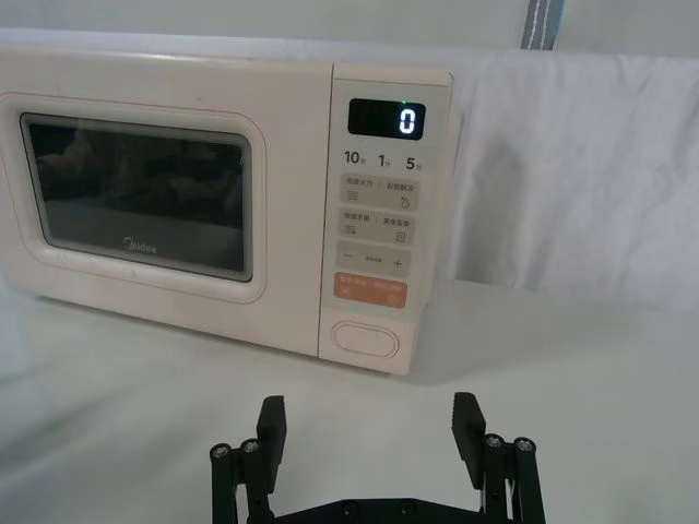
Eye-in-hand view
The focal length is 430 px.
What distance separates the surface at <141, 487> from the camera? Roughly is fine. -> Maybe 27 cm.
How far away from the viewer does the surface at <128, 501> sit? Roughly is fine. -> About 26 cm from the camera.
distance the surface at <679, 295> and the surface at <42, 237>
Roughly is fine. -> Roughly 80 cm in a straight line.
Please tell me whether the surface at <694, 218> or the surface at <430, 151> is farther from the camera. -> My answer is the surface at <694, 218>.
So how far away from us is the surface at <42, 237> in this picture? Roughly is fine. -> Approximately 42 cm.
Find the distance between the surface at <299, 21> and the camera. Roughly is fine. -> 76 cm.
Let me know the depth of the surface at <679, 295>. Roughly is fine. -> 61 cm from the camera.
Judging from the image, how far is the surface at <299, 21> from the surface at <694, 218>? Roughly is fine. -> It's about 69 cm.
